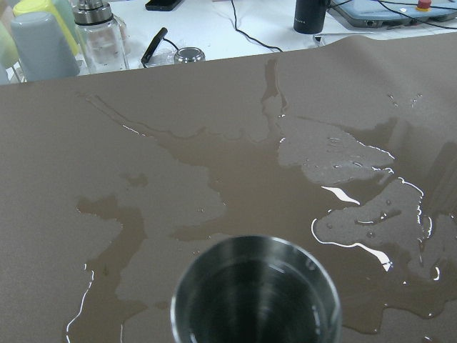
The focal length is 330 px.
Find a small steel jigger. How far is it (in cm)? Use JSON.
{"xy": [255, 296], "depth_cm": 12.0}
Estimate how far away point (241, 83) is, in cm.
41.5
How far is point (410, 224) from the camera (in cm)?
25.5
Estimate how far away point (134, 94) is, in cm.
40.2
